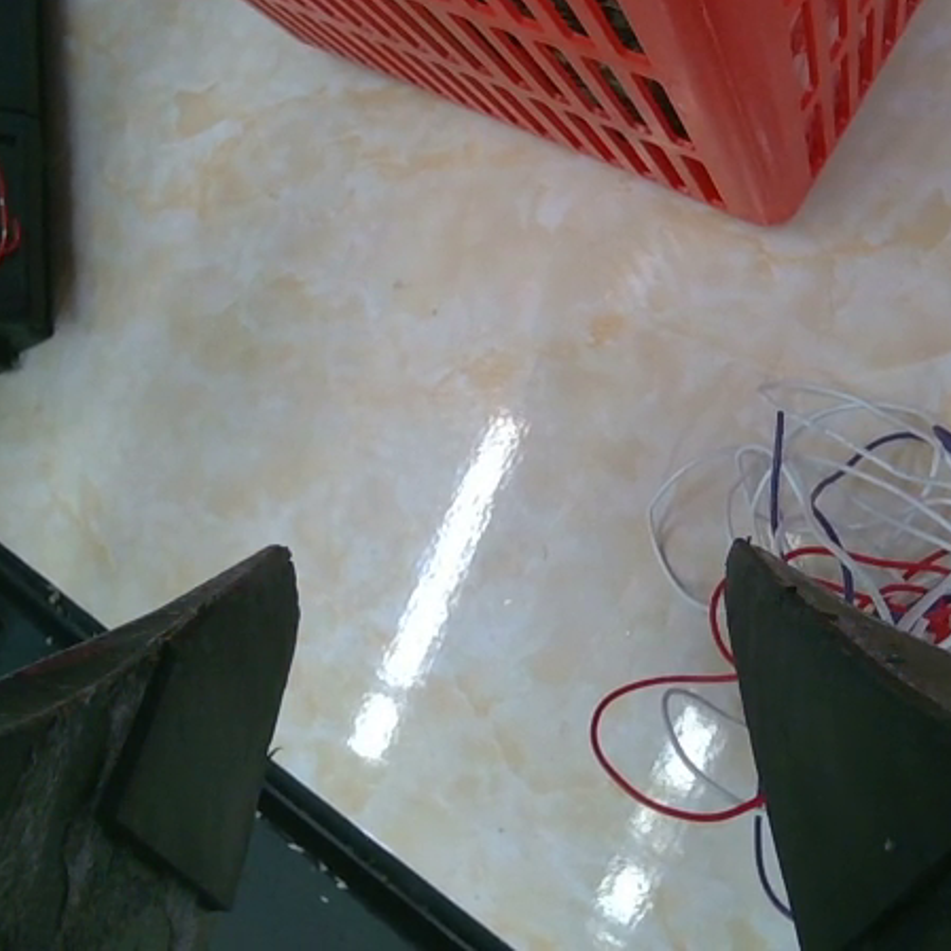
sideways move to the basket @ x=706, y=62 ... 1.6in right
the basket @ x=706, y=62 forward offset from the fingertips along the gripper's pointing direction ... 3.6in
